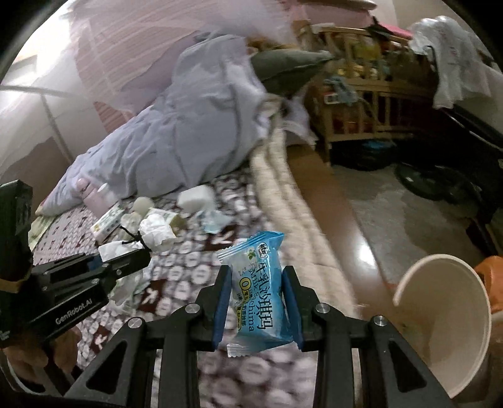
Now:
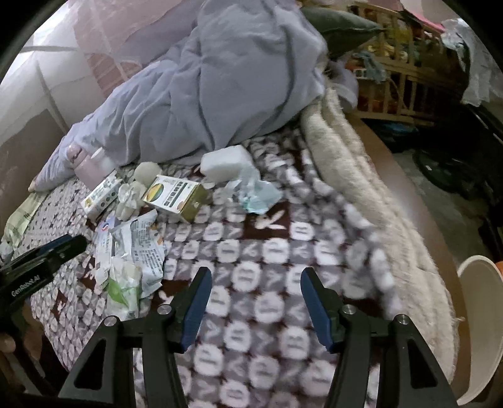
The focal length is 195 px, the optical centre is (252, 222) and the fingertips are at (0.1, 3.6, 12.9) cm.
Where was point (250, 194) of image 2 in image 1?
[208, 220]
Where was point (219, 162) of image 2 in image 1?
[189, 198]
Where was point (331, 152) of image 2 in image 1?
[261, 185]
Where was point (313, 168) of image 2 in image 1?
[254, 198]
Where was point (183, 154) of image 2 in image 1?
[169, 191]
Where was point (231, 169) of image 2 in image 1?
[197, 203]
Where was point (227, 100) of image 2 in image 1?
[194, 150]
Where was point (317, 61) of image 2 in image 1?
[257, 111]
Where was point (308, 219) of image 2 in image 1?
[248, 236]
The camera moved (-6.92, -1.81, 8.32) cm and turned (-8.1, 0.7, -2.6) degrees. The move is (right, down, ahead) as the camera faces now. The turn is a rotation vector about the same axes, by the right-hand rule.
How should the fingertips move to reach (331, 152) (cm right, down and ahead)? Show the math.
Match in image 1: (261, 185)
Lens distortion: too large to triangulate
Depth by eye: about 18.3 cm
Right of the camera: about 8.3 cm
Down from the camera: about -7.5 cm
From the fingertips = (right, down, depth) - fingertips = (8.3, -7.5, 18.3) - (0.1, 3.6, 12.9) = (8.2, -11.1, 5.4) cm
Between the fingers? no
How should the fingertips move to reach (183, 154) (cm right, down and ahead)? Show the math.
Match in image 1: (169, 191)
Lens distortion: too large to triangulate
Depth by eye: about 31.0 cm
Right of the camera: about -12.1 cm
Down from the camera: about -12.0 cm
From the fingertips = (right, down, depth) - fingertips = (-12.1, -12.0, 31.0) - (0.1, 3.6, 12.9) = (-12.2, -15.6, 18.1) cm
Between the fingers? no
